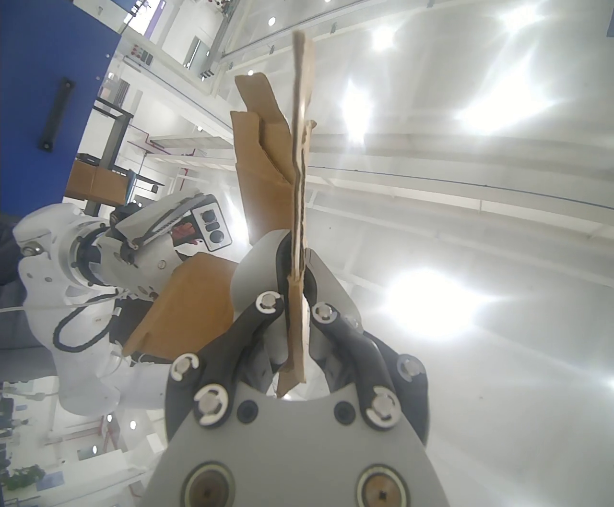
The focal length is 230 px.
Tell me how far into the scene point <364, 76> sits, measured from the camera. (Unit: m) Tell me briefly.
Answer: In this image, the depth of point <364, 76> is roughly 4.16 m.
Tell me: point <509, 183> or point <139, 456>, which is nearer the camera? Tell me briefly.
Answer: Measured from the camera, the closer of point <509, 183> and point <139, 456> is point <509, 183>.
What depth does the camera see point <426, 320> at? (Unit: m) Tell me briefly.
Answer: From where the picture was taken, point <426, 320> is about 3.80 m away.
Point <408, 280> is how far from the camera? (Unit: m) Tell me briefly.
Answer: The camera is separated from point <408, 280> by 4.11 m.
